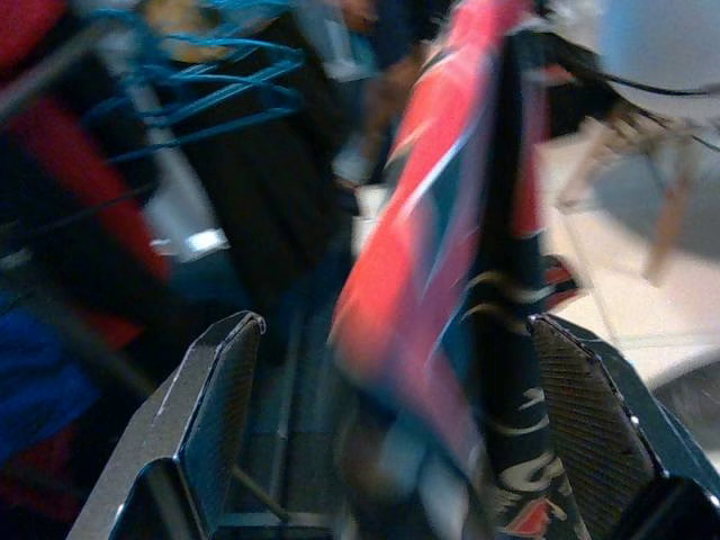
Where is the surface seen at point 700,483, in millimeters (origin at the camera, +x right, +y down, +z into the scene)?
(46, 30, 62)

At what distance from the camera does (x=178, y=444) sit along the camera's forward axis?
6.6 cm

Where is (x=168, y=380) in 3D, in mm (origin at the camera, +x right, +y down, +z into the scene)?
(-35, 21, 82)

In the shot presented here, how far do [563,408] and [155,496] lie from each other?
7.7 centimetres

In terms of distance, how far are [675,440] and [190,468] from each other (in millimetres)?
72

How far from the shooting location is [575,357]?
88 mm

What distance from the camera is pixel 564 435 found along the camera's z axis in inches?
3.64

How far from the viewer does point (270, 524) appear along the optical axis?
86.1 cm

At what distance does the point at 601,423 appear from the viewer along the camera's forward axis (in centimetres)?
7.8

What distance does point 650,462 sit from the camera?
66 millimetres

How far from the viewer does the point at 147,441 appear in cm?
6.9

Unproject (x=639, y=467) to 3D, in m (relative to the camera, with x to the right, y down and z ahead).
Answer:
(0.042, 0.030, 0.068)

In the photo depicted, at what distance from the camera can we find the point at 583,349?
8.7cm

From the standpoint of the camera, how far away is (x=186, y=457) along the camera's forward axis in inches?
2.58
